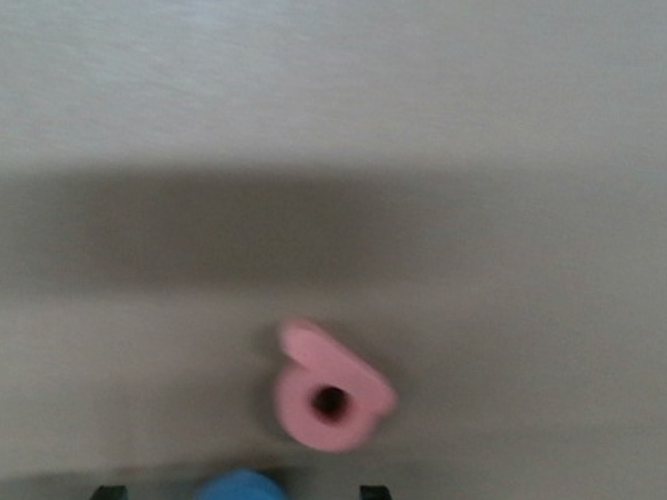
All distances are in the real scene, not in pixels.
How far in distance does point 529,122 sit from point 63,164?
109 mm

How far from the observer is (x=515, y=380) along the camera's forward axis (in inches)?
6.68

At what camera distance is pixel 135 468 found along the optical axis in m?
0.15

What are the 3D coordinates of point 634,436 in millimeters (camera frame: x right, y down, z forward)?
(85, 53, 181)

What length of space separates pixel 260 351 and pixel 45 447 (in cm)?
6.0

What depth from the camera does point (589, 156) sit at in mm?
159

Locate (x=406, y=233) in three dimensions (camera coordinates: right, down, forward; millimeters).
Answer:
(18, -4, 155)

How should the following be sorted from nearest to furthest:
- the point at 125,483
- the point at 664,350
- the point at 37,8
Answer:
the point at 37,8 < the point at 125,483 < the point at 664,350

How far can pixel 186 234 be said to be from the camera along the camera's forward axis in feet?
0.47

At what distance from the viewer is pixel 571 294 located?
0.17 metres

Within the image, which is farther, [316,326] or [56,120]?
[316,326]

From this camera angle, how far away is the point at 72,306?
0.14 meters

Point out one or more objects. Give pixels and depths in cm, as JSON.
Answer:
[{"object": "pinkish-red looped letter", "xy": [327, 398], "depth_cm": 16.0}]

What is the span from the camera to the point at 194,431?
0.16 metres

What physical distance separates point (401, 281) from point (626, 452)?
87mm

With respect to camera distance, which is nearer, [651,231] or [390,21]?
[390,21]

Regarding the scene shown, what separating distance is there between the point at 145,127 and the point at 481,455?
0.406 feet

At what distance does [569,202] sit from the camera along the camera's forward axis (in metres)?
0.16
